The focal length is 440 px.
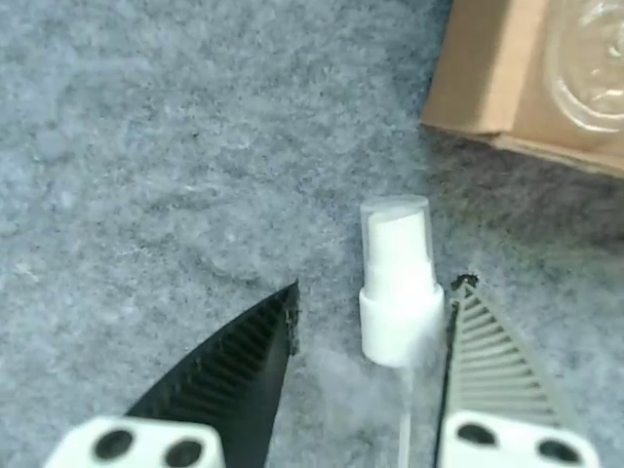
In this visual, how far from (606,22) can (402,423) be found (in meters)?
0.12

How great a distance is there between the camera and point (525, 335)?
0.425ft

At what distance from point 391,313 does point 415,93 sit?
5.6cm

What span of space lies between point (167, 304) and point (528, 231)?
4.09 inches

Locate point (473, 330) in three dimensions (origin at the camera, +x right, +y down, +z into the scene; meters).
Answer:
(0.038, 0.023, 0.104)

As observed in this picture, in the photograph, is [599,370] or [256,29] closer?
[256,29]

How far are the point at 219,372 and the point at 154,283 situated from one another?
42 mm

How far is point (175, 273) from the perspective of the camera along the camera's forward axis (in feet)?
0.41

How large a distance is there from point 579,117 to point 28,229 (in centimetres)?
14.8

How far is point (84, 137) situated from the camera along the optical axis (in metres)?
0.12

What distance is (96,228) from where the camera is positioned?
4.81 inches

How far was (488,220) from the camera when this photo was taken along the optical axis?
120 millimetres

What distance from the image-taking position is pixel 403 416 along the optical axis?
13.8 centimetres

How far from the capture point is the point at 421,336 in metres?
0.11

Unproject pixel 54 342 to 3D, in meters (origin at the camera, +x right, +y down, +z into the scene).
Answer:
(-0.078, 0.033, 0.133)

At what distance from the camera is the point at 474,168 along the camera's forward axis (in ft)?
0.38

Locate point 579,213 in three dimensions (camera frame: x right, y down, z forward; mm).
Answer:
(72, -6, 119)

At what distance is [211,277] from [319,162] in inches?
1.77

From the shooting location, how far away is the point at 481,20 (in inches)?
3.07

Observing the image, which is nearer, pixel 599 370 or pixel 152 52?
pixel 152 52
